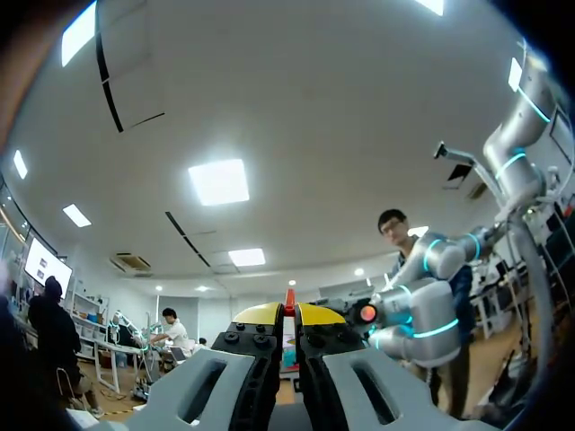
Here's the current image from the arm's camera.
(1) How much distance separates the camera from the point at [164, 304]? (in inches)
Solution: 189.1 in.
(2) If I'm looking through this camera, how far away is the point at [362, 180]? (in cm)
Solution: 225.2 cm.
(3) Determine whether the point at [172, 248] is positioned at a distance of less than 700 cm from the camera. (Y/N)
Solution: Y.
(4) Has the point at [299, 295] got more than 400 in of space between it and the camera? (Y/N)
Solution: N.
